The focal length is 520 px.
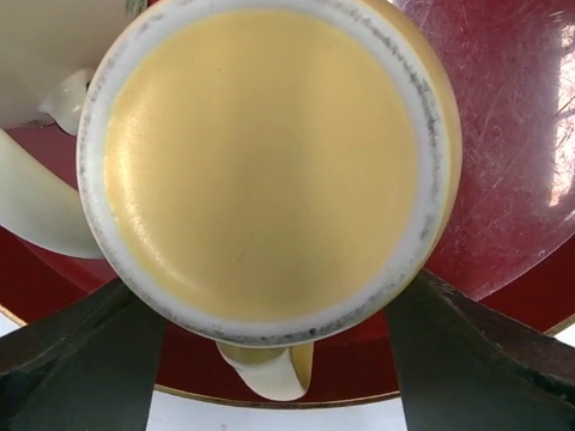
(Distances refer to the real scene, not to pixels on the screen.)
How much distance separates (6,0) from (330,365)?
146 millimetres

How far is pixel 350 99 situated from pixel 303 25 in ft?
0.043

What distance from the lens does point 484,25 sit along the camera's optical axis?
0.163 m

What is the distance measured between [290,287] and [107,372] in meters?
0.040

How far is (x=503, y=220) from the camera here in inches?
6.92

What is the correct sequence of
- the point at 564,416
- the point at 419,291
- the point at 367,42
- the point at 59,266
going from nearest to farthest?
the point at 564,416 < the point at 367,42 < the point at 419,291 < the point at 59,266

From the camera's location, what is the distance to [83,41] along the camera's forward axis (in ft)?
0.459

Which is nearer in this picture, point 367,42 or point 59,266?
point 367,42

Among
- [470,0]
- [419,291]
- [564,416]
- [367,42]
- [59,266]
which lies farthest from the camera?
[59,266]

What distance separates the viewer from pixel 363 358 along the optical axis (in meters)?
0.185

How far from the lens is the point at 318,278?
0.281ft

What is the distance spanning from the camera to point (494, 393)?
0.077m

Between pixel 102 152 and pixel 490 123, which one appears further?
pixel 490 123

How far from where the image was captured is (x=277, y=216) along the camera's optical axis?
0.085 metres

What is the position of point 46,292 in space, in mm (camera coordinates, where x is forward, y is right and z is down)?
(190, -89, 28)

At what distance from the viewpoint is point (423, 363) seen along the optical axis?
0.113 m

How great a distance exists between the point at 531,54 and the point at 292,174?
0.393ft

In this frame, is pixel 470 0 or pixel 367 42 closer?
pixel 367 42

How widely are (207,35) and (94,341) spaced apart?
0.182 ft

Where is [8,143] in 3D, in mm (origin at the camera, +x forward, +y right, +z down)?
(95, -52, -13)

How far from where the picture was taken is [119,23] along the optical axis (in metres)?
0.154

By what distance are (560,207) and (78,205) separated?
150 millimetres

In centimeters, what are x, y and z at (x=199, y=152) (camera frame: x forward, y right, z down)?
(8.4, -1.4, -1.0)
